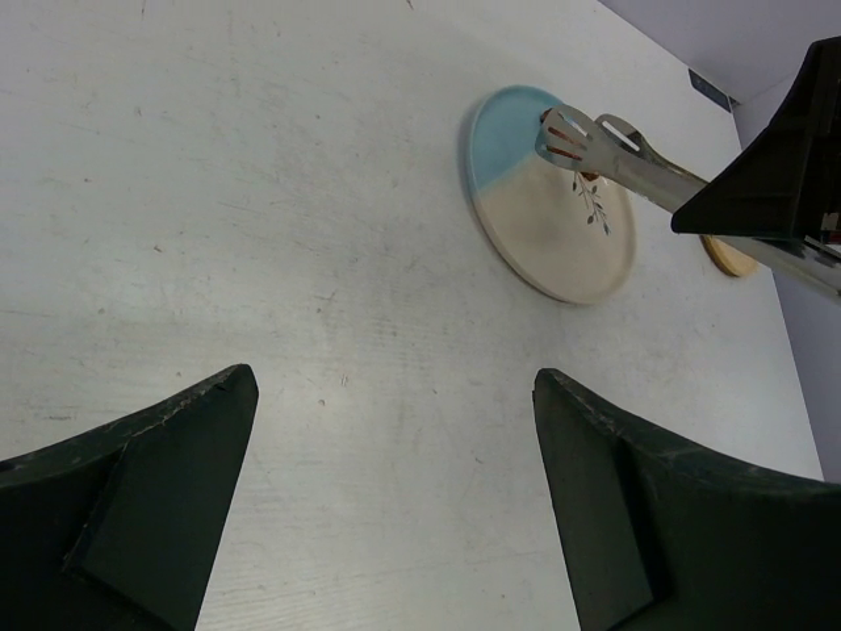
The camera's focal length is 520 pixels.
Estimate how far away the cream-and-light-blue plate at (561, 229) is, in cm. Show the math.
Actual span ≈ 20.2 cm
Edges: (480, 109), (613, 291)
Apparent span = √((613 − 480)² + (291 − 109)²) = 225 px
Distance from the camera = focal length × actual span ÷ apparent span = 520 × 20.2 ÷ 225 = 46.7 cm
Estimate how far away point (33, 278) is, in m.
0.239
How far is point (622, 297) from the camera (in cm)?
49.2
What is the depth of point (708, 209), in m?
0.319
